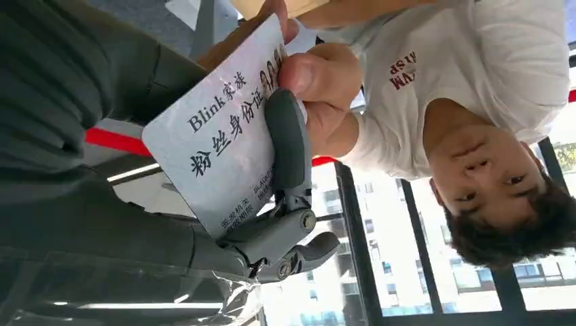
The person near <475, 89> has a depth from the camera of 0.62 metres.
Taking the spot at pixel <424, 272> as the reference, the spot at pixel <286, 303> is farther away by 0.49 metres.
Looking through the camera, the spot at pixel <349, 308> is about 2.97 metres away.
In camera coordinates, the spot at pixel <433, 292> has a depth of 2.68 metres.
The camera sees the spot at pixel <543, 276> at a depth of 2.35 metres.
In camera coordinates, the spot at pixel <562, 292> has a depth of 2.29 metres.
